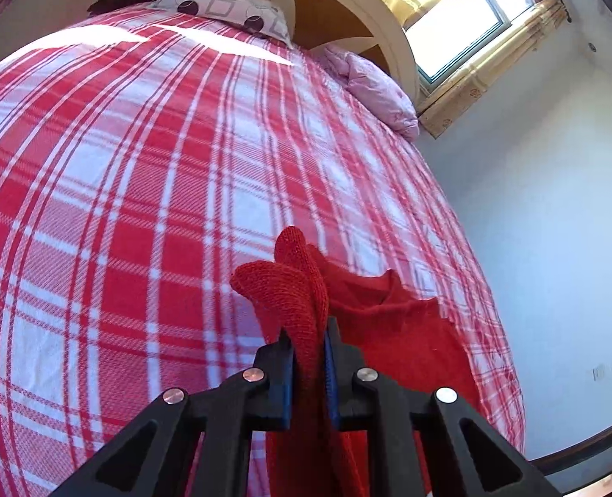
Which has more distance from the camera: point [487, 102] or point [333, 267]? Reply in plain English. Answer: It's point [487, 102].
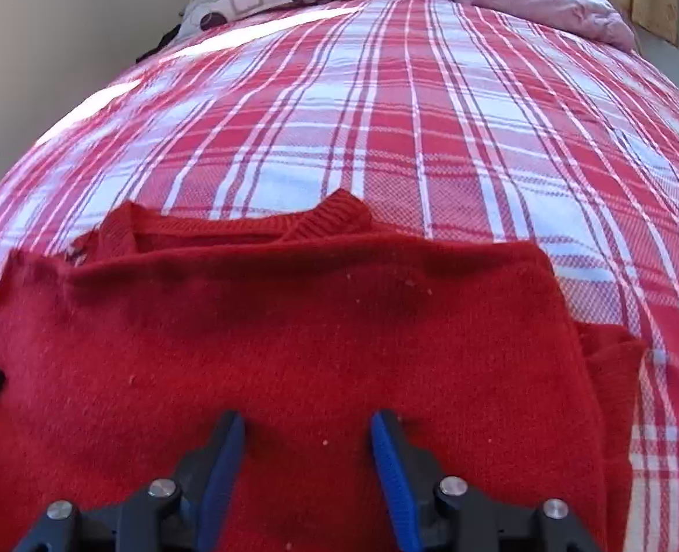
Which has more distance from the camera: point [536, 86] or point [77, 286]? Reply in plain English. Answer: It's point [536, 86].
